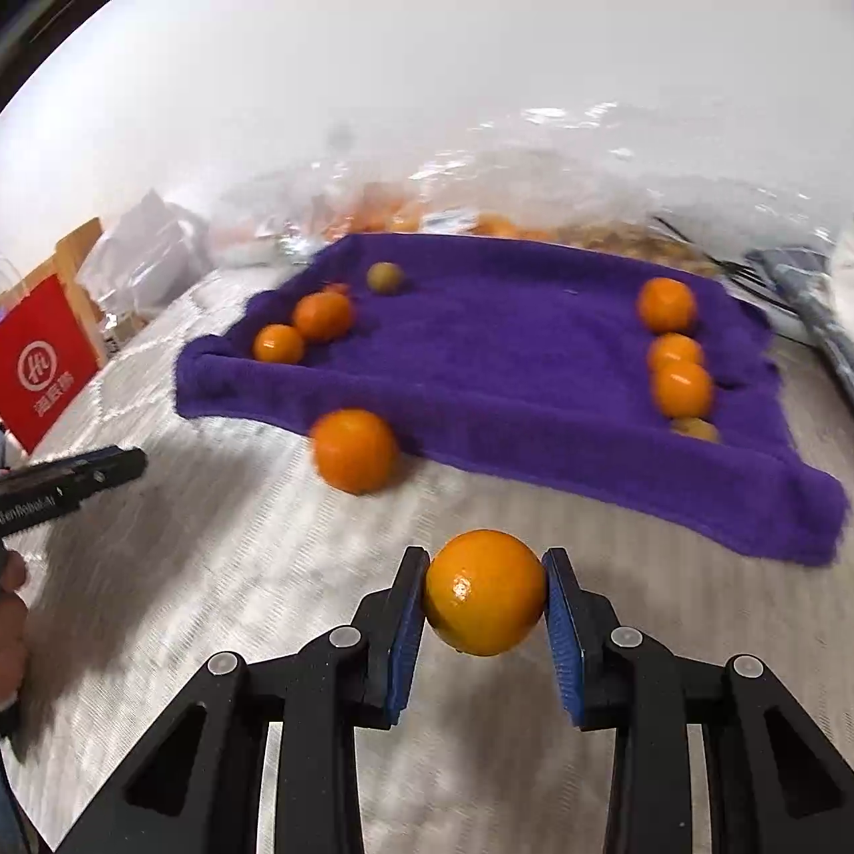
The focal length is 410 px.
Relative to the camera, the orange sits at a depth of 0.10 m.
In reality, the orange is 0.03 m wide.
